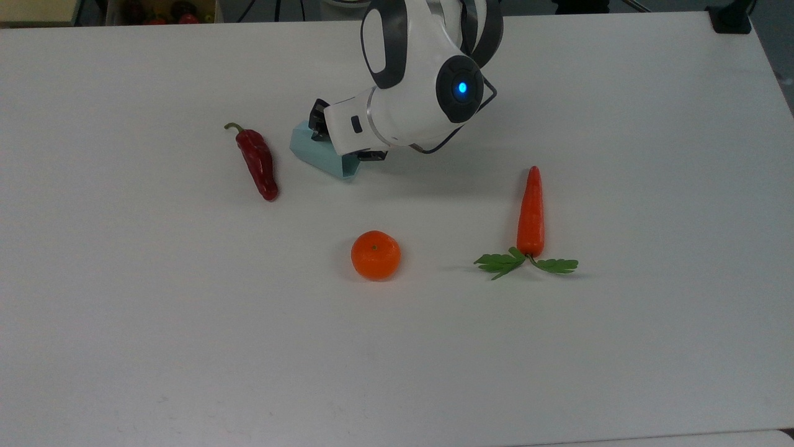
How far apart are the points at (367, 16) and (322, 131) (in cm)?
23.9
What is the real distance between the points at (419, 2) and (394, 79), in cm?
8.8
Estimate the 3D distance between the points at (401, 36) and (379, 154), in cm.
25.9
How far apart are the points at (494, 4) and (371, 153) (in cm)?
28.6
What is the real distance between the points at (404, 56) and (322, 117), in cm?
22.8
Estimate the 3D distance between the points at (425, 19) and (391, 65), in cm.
6.3
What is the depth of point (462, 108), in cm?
61.2
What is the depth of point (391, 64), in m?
0.625
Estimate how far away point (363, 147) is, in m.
0.705
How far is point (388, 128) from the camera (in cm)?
68.2
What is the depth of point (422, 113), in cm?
61.4
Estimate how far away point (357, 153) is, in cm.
88.2
